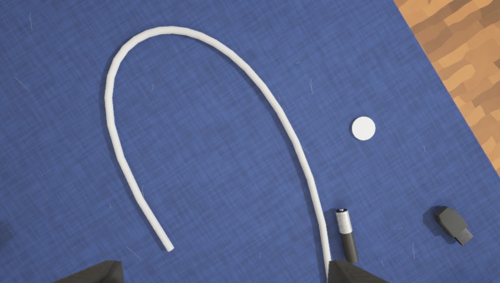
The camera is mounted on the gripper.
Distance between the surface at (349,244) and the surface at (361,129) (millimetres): 97 mm
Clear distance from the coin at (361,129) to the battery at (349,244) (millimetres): 60 mm
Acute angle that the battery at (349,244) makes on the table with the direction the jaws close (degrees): 77 deg
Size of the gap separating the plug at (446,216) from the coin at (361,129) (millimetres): 86 mm
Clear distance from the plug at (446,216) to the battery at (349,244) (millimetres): 73 mm
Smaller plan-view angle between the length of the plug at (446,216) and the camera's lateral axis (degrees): 49 deg
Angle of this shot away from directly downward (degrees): 2 deg
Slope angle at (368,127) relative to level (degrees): 0 deg
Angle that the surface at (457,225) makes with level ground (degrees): 0 deg
